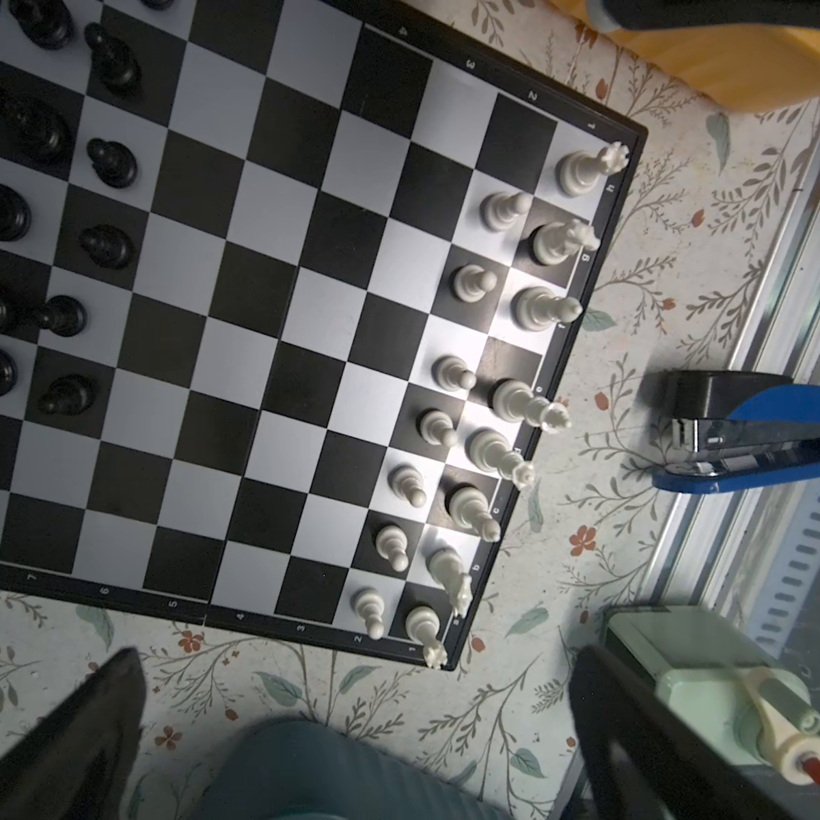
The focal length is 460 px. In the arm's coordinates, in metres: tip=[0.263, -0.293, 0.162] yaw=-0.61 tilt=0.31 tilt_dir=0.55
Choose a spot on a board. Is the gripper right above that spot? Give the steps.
Board: at (322, 129)
Spot straight below the gripper: (316, 470)
Gap right in the picture ≈ 0.004 m
Gap up in the picture ≈ 0.142 m
Picture right, in the arm's axes = (cos(yaw), sin(yaw)) = (cos(-0.61), sin(-0.61)) = (0.820, -0.573)
Picture up, in the arm's axes = (-sin(yaw), cos(yaw)) = (0.573, 0.820)
Move = gap right · picture right + gap up · picture up = 0.004 · (0.820, -0.573) + 0.142 · (0.573, 0.820) = (0.085, 0.114) m
Goal = tip + move = (0.263, -0.293) + (0.085, 0.114) = (0.348, -0.179) m
Distance to move = √(0.085² + 0.114²) = 0.142 m
Lined up (within 0.02 m)? 0.142 ≥ 0.02, so no
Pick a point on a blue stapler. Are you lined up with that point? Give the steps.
Blue stapler: at (764, 431)
Spot straight below the gripper: (316, 470)
Gap right in the picture ≈ 0.246 m
Gap up in the picture ≈ 0.011 m
Picture right, in the arm's axes = (cos(yaw), sin(yaw)) = (cos(-0.61), sin(-0.61)) = (0.820, -0.573)
Picture up, in the arm's axes = (-sin(yaw), cos(yaw)) = (0.573, 0.820)
Move = gap right · picture right + gap up · picture up = 0.246 · (0.820, -0.573) + 0.011 · (0.573, 0.820) = (0.208, -0.132) m
Goal = tip + move = (0.263, -0.293) + (0.208, -0.132) = (0.471, -0.425) m
Distance to move = √(0.208² + (-0.132)²) = 0.246 m
Lined up (within 0.02 m)? 0.246 ≥ 0.02, so no
